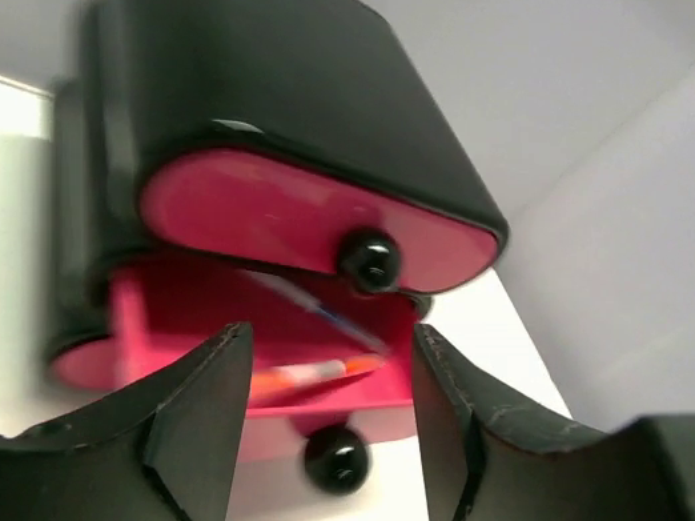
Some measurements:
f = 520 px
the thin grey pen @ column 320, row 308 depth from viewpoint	288 mm
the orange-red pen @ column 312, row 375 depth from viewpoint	250 mm
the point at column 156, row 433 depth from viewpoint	76 mm
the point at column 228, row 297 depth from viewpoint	255 mm
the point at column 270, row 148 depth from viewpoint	175 mm
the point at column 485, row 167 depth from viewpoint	620 mm
